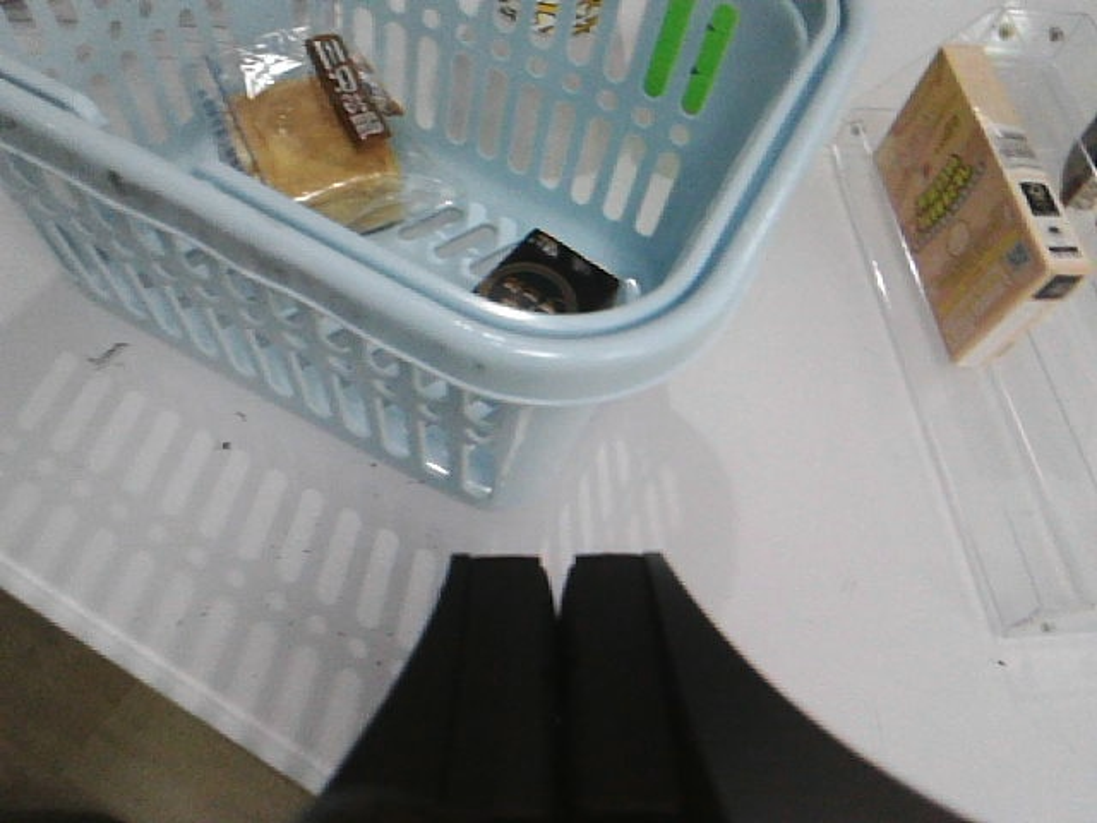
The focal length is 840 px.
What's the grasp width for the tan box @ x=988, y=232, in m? 0.080
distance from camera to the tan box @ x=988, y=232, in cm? 41.3
